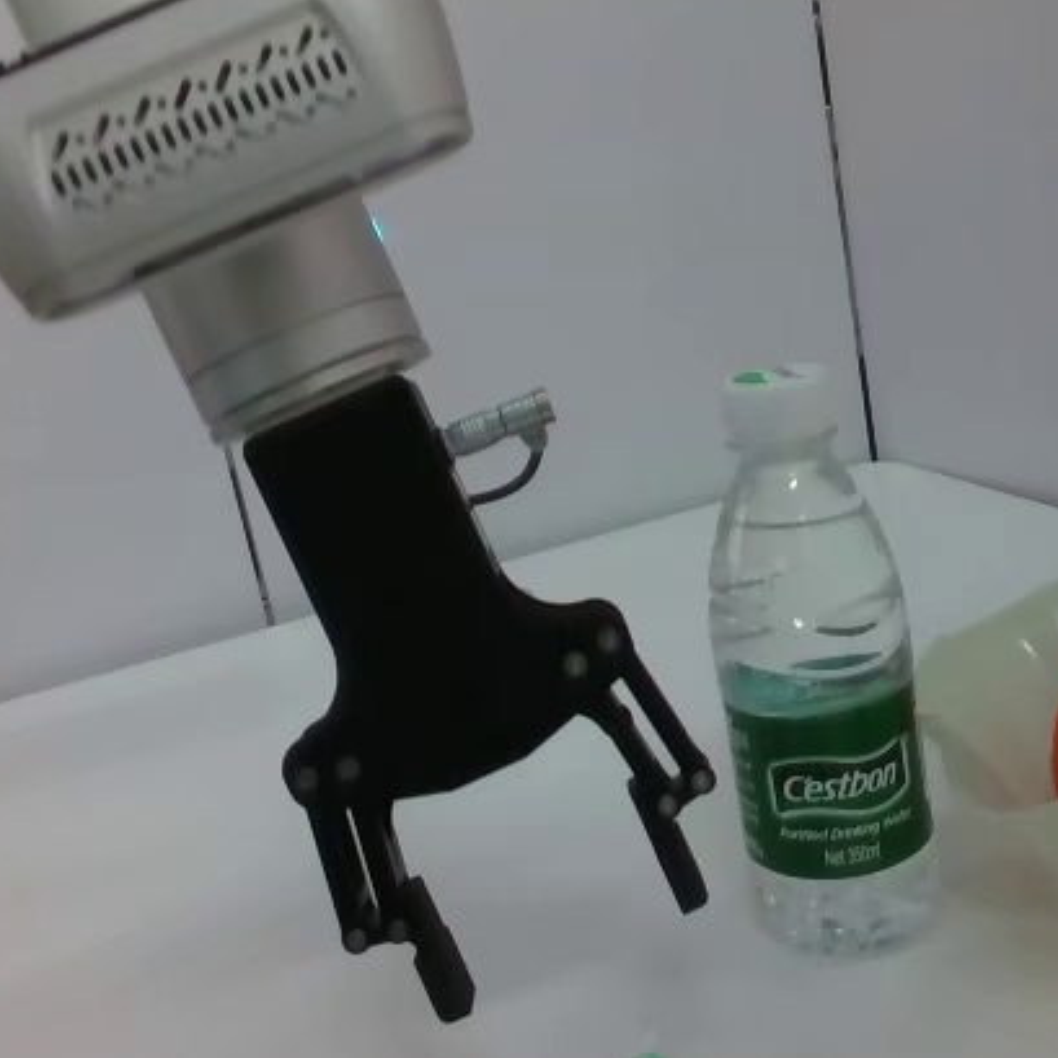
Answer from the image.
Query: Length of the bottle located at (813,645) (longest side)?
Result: Around 179 mm, longest side.
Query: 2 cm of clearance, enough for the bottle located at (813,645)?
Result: nope
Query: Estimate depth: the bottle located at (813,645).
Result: It's 451 mm away.
